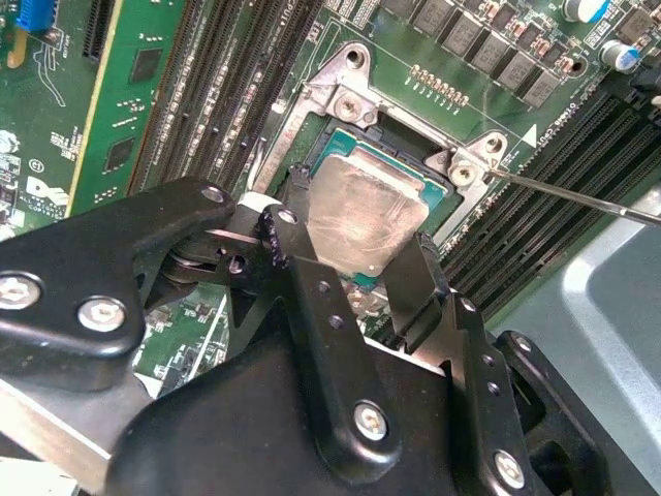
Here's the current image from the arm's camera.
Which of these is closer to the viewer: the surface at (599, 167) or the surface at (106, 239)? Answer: The surface at (106, 239).
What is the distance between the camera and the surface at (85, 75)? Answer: 130 mm.
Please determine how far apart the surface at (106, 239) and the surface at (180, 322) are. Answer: 129 mm.
